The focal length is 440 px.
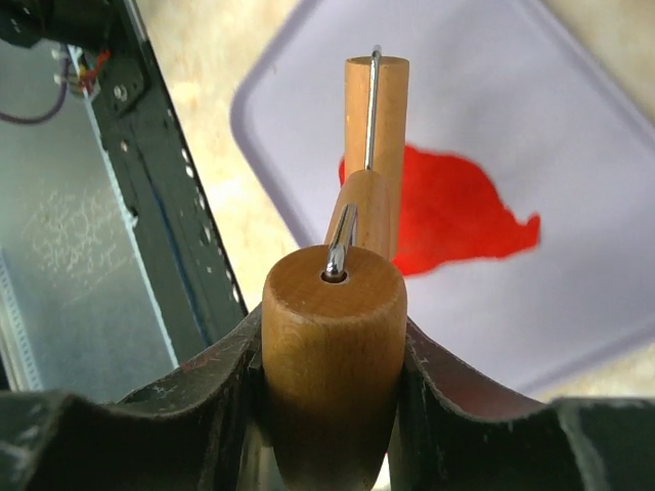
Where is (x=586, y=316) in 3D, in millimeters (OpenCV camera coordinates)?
(148, 40, 245)

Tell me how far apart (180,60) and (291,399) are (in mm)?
414

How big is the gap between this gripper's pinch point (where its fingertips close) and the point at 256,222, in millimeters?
252

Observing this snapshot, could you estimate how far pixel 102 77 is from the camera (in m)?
0.483

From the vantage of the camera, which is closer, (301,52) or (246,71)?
(301,52)

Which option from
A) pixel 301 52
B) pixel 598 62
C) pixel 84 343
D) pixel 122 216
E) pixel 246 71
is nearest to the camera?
pixel 598 62

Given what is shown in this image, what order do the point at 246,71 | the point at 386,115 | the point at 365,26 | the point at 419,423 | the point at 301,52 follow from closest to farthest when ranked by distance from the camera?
1. the point at 419,423
2. the point at 386,115
3. the point at 365,26
4. the point at 301,52
5. the point at 246,71

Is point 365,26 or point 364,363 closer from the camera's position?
point 364,363

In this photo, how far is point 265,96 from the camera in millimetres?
363

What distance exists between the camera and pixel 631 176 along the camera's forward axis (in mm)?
226

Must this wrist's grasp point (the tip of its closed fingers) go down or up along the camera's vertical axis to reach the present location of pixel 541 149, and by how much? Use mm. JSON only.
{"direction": "up", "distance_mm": 76}

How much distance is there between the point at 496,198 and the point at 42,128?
583 millimetres

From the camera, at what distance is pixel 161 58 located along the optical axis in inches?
17.34

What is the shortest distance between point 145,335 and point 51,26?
12.64 inches

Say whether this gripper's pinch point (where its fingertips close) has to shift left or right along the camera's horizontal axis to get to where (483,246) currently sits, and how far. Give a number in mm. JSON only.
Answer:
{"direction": "right", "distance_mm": 96}

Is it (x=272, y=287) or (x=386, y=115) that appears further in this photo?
(x=386, y=115)

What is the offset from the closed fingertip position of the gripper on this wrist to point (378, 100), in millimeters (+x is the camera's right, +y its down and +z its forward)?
(21, -87, 50)

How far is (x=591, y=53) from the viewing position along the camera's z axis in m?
0.230

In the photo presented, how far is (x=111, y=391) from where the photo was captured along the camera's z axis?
0.556 m

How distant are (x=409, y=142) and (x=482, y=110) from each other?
51mm

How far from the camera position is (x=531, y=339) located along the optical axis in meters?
0.264

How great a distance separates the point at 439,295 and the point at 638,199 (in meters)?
0.126

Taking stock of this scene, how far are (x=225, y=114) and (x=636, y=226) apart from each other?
324 mm

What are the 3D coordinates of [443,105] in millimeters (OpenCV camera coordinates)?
(74, -89, 279)

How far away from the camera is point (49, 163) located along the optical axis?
581 mm

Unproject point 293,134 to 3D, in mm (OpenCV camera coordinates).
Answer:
(-27, -88, 351)

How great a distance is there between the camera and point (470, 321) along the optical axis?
0.934 ft
